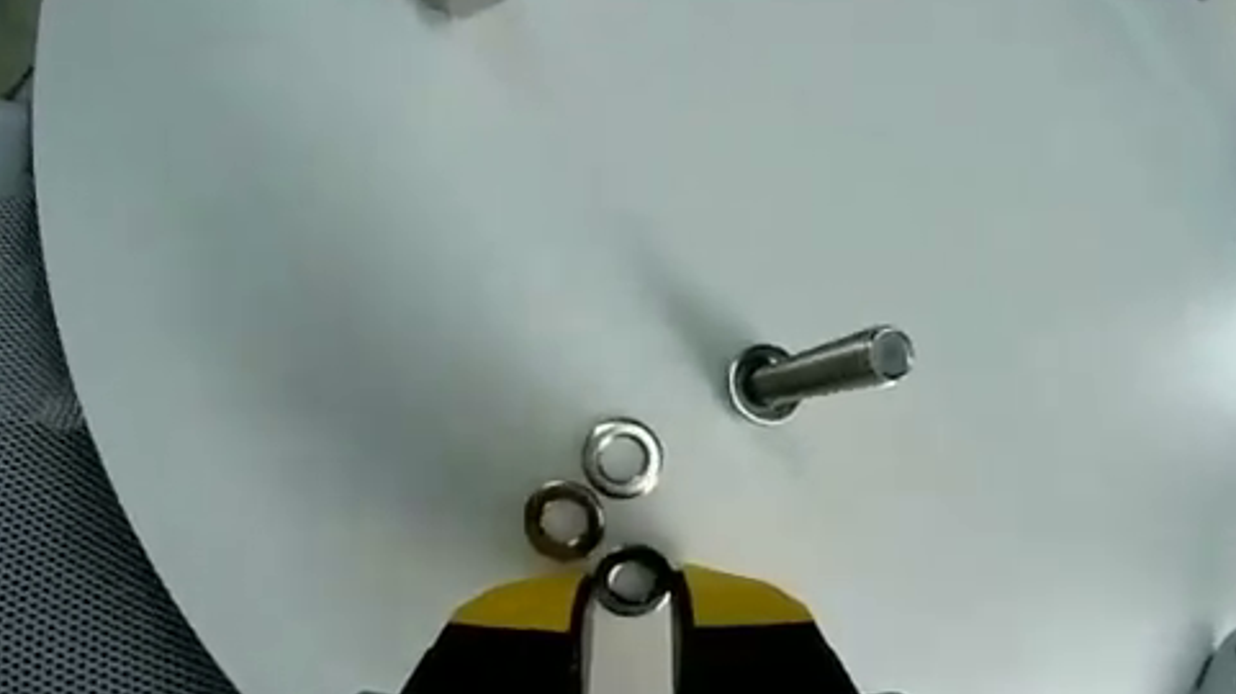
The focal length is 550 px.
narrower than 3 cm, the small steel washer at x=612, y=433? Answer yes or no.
Yes.

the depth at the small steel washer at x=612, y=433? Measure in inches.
5.1 in.

